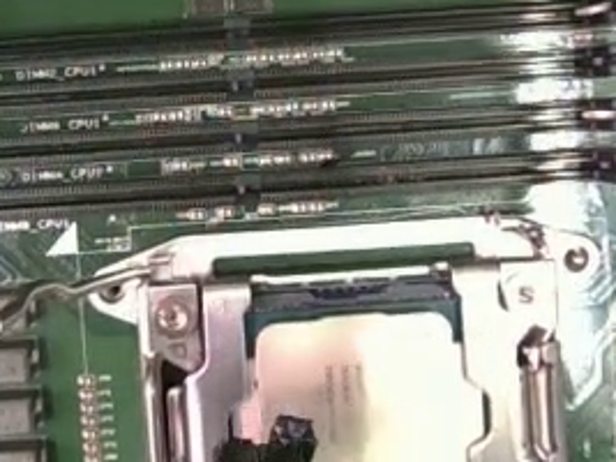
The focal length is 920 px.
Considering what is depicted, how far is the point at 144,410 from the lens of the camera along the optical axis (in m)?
0.189

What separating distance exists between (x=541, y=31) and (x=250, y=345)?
0.281 feet

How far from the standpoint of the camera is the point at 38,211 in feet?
0.599

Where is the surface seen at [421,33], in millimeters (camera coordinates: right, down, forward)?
(23, -40, 185)

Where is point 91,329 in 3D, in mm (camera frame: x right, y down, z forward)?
(-45, 20, 187)

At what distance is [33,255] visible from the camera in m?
0.184

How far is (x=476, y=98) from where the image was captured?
18.8 cm

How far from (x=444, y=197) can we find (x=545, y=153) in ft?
0.073

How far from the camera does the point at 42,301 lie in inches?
7.30

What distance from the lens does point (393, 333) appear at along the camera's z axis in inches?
7.32

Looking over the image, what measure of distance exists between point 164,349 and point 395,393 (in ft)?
0.152

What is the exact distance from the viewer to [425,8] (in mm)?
185

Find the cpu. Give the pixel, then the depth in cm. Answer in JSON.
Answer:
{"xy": [372, 419], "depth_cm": 18.8}

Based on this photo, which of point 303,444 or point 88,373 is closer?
point 303,444

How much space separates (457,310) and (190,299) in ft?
0.174

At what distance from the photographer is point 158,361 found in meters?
0.185

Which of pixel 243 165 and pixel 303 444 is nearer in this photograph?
pixel 303 444
